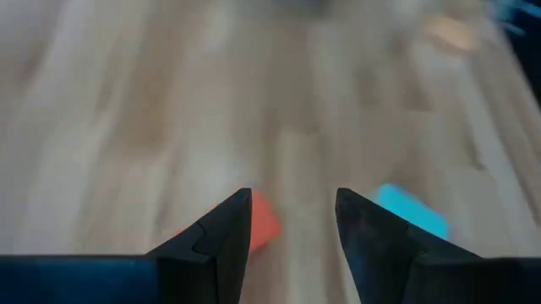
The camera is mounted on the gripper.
[request] aim check on the red block at pixel x=263, y=224, tolerance 4 cm
Answer yes or no.
[reply] no
[request] Ignoring left-right and up-down, how far ahead of the fingers along the tool axis is the red block at pixel x=263, y=224? I need it in centimetres.
[reply] Looks like 6.7 cm.
